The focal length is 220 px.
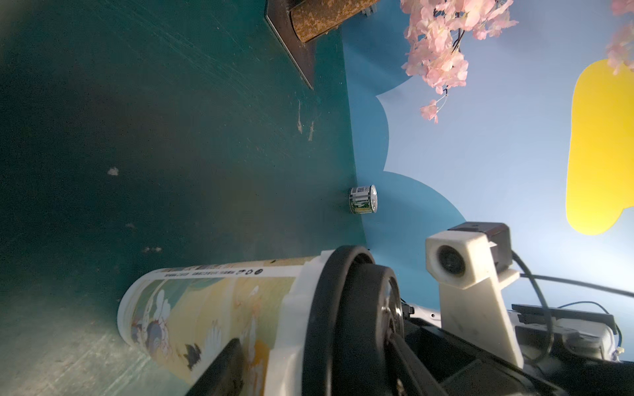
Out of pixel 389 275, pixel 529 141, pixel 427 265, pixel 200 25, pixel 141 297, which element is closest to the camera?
pixel 389 275

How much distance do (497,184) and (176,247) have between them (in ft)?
2.123

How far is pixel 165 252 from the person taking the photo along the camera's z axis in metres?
0.181

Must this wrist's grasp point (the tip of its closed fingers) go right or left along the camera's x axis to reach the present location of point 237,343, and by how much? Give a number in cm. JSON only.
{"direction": "left", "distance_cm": 3.0}

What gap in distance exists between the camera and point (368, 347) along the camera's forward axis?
77 mm

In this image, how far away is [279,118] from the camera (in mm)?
319

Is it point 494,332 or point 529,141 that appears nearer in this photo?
point 494,332

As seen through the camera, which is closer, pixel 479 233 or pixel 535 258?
pixel 479 233

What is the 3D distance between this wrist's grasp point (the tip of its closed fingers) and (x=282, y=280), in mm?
25

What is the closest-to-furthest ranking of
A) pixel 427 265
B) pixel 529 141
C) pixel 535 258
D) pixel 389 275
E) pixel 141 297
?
pixel 389 275 → pixel 141 297 → pixel 427 265 → pixel 529 141 → pixel 535 258

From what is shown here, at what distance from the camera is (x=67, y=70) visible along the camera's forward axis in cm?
13.6

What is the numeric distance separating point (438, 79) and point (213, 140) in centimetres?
47.8

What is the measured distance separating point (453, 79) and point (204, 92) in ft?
1.628

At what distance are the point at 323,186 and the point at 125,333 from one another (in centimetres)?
33.8

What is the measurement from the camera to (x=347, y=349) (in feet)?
0.257

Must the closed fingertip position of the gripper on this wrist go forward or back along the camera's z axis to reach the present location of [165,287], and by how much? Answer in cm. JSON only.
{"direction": "forward", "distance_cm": 4.4}

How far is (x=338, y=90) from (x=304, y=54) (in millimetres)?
160

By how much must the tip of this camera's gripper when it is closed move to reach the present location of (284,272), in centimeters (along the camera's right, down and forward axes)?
(-1.5, -2.0, 1.3)

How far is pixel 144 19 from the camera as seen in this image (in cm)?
17.3

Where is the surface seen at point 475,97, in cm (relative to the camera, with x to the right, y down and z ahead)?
(36.1, -22.8, 49.5)

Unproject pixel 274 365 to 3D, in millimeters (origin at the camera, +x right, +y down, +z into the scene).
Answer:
(-14, 51, 76)

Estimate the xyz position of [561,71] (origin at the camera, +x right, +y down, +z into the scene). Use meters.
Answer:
(0.489, -0.251, 0.439)

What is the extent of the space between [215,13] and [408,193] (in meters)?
0.538

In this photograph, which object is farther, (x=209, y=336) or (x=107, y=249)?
(x=107, y=249)

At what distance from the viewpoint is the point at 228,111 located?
24.1 cm

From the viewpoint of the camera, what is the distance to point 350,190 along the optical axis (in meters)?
0.565

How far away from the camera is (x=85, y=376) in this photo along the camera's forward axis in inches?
5.44
